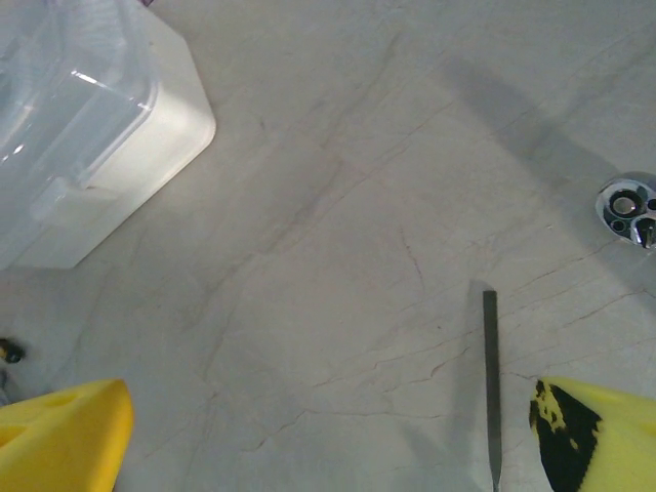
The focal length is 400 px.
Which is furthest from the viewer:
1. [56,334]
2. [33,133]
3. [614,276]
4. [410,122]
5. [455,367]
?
[56,334]

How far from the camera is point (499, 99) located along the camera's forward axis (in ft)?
0.767

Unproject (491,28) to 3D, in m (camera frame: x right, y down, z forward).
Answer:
(0.103, -0.134, 0.243)

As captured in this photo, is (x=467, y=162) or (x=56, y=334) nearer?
(x=467, y=162)

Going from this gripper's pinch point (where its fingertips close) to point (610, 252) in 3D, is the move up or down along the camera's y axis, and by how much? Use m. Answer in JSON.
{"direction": "up", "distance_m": 0.032}

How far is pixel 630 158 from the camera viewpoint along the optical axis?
19.7cm

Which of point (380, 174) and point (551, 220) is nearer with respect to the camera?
point (551, 220)

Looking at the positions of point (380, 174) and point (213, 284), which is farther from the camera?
point (213, 284)

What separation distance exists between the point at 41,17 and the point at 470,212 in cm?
33.2

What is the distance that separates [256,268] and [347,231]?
0.080 meters

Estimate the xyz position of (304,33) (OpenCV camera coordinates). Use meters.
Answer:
(-0.015, -0.171, 0.319)

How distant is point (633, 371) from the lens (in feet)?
0.606

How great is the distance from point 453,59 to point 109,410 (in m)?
0.260

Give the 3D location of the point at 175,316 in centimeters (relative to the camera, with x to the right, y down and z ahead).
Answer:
(-12.6, 5.9, 34.5)

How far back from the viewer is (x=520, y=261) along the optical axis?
0.216 metres

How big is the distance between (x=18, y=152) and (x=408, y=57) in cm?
29.1

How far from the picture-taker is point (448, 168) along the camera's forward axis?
243 millimetres

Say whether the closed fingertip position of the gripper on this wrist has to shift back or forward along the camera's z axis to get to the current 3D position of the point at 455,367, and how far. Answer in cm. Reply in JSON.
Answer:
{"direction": "forward", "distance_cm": 13.2}

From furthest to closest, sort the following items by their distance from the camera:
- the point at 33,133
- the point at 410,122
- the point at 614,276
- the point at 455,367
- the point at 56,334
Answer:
the point at 56,334 → the point at 33,133 → the point at 410,122 → the point at 455,367 → the point at 614,276

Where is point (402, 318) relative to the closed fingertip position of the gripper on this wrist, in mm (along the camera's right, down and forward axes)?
(46, 8, 152)

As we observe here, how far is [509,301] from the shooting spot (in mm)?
215

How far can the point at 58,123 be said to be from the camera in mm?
288

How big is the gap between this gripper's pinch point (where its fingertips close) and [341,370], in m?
0.173

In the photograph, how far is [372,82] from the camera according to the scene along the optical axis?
28.0cm

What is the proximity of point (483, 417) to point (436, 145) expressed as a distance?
0.523 ft

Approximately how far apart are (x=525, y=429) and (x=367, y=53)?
0.837 feet

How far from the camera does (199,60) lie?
1.251 feet
